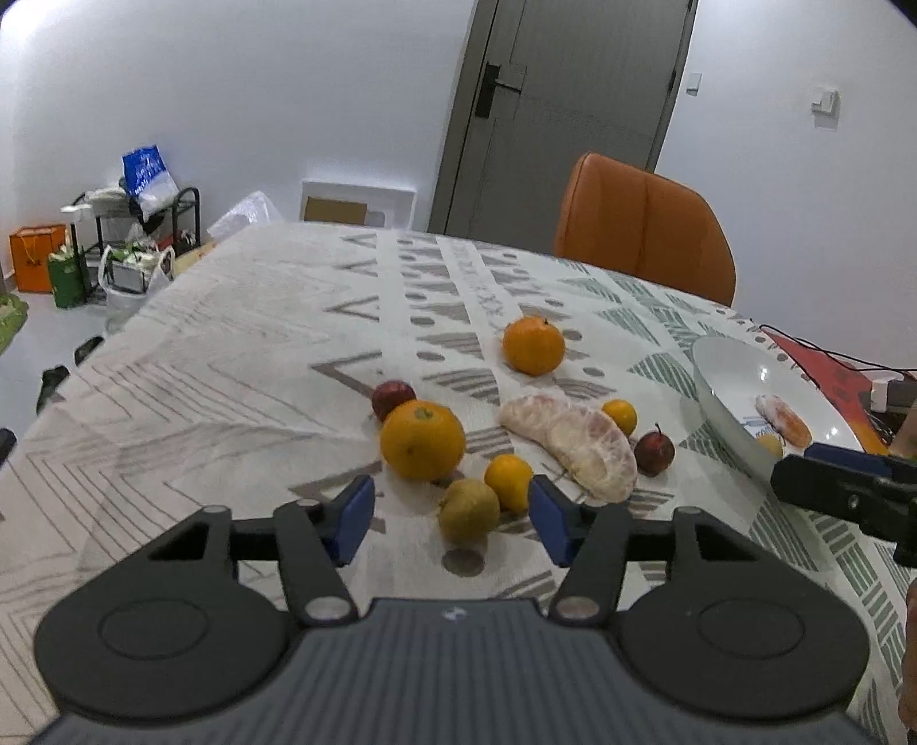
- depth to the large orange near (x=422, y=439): 19 cm.
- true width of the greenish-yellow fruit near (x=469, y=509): 3 cm.
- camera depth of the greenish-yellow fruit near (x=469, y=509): 17 cm.
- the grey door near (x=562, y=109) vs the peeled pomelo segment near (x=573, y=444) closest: The peeled pomelo segment.
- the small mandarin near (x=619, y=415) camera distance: 25 cm.
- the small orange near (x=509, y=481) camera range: 19 cm.
